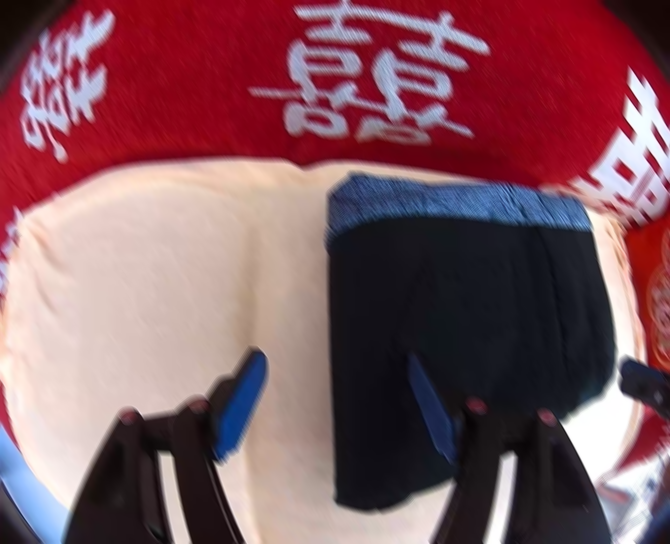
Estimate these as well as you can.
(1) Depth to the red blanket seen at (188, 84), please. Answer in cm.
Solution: approx. 14.7 centimetres
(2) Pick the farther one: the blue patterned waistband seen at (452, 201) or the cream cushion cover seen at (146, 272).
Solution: the cream cushion cover
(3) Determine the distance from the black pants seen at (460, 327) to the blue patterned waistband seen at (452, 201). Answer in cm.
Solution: approx. 7.8 centimetres
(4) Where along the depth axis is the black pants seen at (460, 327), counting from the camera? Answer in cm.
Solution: approx. 13.2 centimetres
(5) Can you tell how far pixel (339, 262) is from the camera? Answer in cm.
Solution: approx. 15.1 centimetres
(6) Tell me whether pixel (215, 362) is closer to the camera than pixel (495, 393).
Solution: no
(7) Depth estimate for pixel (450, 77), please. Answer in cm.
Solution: approx. 14.0 centimetres
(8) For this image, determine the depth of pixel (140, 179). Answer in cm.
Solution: approx. 20.1 centimetres
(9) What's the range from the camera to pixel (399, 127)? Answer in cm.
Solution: approx. 18.8 centimetres
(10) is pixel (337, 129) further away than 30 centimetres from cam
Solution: no
